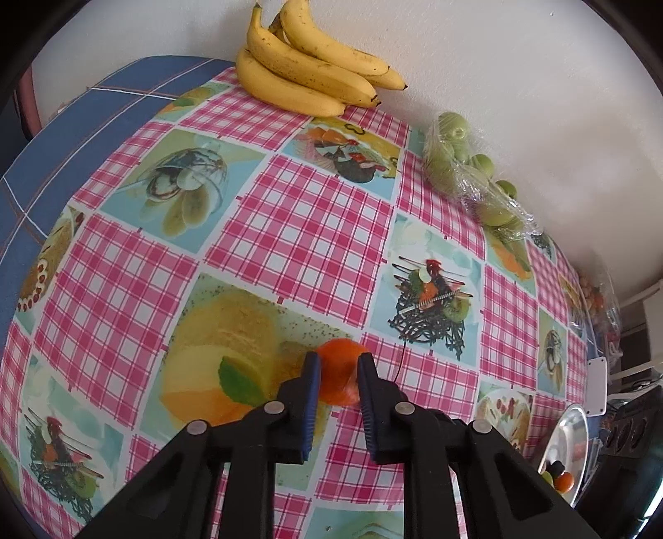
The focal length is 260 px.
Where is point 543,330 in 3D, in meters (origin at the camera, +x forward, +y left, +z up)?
(0.261, -0.286, -0.053)

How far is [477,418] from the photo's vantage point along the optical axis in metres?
0.18

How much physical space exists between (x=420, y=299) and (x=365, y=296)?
0.05 meters

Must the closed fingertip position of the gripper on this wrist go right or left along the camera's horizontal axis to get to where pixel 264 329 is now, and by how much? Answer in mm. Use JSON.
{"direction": "left", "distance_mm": 45}

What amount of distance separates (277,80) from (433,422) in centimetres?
33.5

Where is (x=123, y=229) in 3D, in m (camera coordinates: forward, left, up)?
(0.140, 0.163, 0.048)

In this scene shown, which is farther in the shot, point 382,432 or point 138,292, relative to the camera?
point 138,292

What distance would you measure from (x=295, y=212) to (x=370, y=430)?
0.545 ft

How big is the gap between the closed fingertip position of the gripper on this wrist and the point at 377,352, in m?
0.06

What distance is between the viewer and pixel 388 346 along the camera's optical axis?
18.0cm

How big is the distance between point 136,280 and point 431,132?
0.32 m

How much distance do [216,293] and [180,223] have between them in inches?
2.51

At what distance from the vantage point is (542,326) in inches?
10.33

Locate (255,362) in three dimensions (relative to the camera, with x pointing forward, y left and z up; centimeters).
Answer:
(14.7, 5.0, -4.4)

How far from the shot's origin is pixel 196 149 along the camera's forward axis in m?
0.18

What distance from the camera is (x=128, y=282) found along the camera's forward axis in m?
0.13

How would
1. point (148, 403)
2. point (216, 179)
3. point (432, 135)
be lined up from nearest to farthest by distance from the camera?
point (148, 403) → point (216, 179) → point (432, 135)

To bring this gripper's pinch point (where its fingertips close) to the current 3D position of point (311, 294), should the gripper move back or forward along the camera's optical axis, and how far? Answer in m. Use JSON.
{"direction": "forward", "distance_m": 0.044}

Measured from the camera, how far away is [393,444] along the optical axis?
0.208 ft

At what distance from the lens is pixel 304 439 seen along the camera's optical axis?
0.216ft

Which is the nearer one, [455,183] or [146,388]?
[146,388]

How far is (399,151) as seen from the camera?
0.28m

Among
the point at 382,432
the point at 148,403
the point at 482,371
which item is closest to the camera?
the point at 382,432

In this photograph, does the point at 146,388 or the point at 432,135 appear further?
the point at 432,135

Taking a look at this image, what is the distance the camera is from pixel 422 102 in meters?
0.28

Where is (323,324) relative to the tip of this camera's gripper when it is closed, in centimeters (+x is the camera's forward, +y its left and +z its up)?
(4.0, 0.8, 1.3)

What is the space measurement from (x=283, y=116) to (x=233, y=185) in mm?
126
